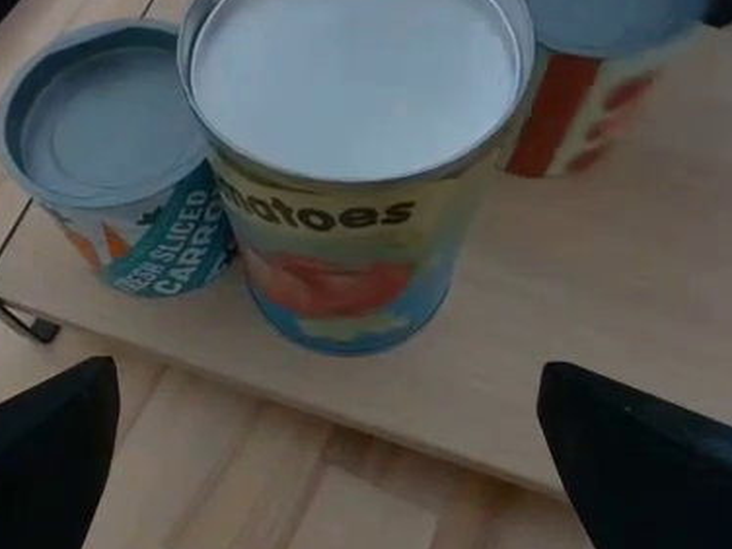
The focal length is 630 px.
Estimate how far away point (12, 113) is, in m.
0.17
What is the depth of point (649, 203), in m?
0.21
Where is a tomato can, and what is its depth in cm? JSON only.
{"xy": [353, 145], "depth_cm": 11.3}
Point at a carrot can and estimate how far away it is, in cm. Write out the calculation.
Location: (108, 152)
Edge pixels: (71, 32), (143, 295)
Size in the image = √((143 - 71)² + (295 - 32)²) = 273 px
True size ≈ 8.0 cm
Distance from the camera = focal length · true size / size in the image = 630 · 8.0 / 273 = 18.5 cm
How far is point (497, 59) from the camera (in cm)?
11.7
